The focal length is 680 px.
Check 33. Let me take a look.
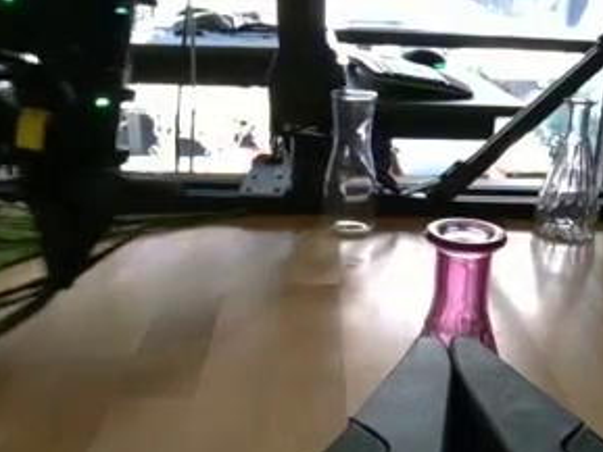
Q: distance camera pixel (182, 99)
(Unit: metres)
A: 1.13 m
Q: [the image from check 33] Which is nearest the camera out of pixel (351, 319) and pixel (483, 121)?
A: Pixel (351, 319)
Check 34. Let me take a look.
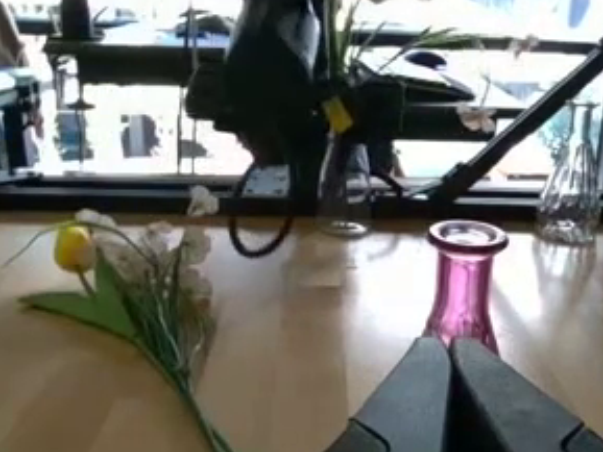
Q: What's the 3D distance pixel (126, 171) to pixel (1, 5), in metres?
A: 2.84 m
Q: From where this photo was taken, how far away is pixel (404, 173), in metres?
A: 0.83 m
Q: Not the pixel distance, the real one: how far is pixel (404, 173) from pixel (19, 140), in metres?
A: 1.91 m
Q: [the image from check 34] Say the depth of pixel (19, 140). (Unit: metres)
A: 2.40 m
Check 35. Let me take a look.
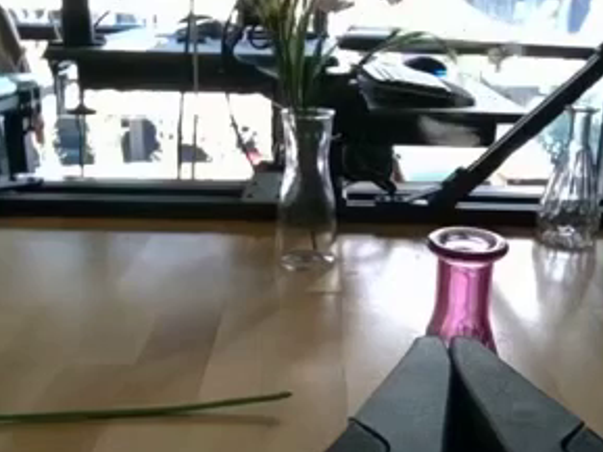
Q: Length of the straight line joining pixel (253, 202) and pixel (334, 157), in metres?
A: 0.11 m
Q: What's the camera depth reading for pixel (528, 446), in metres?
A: 0.06 m
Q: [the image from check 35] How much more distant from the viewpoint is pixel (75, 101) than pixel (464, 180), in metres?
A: 0.40 m
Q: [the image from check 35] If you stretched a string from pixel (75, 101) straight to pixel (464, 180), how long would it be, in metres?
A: 0.70 m
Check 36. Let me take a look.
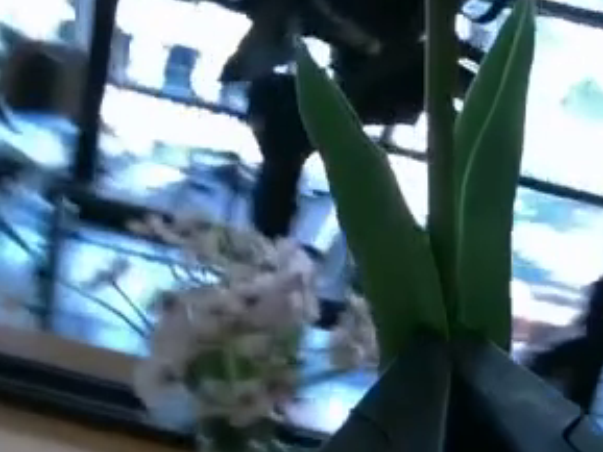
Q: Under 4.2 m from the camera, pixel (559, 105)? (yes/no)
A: Yes
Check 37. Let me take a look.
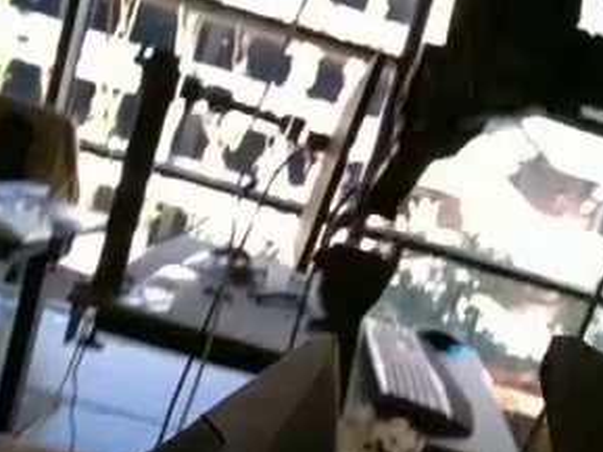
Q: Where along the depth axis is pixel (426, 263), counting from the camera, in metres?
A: 3.56 m
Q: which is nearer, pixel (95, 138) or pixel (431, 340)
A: Pixel (431, 340)
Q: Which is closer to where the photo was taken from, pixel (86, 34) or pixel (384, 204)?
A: Pixel (384, 204)
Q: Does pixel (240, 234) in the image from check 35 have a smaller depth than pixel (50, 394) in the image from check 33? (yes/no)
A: No
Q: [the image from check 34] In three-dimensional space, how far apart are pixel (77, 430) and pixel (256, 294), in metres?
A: 0.21 m
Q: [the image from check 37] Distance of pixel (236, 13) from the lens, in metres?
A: 3.44 m
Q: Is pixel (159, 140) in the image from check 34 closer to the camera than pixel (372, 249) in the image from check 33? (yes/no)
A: No
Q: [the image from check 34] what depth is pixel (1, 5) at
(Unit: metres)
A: 3.30 m
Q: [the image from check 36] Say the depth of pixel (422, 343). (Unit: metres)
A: 0.10 m
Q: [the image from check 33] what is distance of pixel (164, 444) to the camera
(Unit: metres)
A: 0.39 m
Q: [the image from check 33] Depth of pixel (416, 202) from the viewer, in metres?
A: 0.78 m
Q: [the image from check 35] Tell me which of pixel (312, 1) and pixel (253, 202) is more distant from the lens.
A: Pixel (253, 202)
